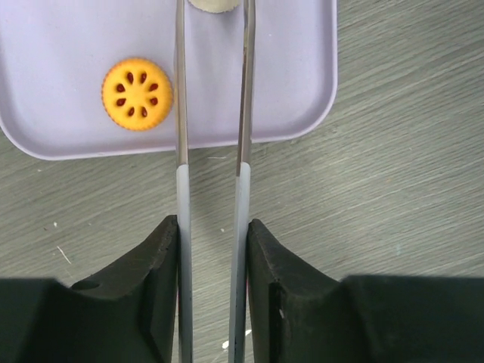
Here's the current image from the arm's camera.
Scanning this image left to right, as in English, would you reach the lilac tray located at 54,43 before or after the centre? before
Were the lilac tray located at 54,43 exchanged with an item placed at the very middle of the picture, in which direction, left or right, would the lilac tray located at 54,43 be carried? right
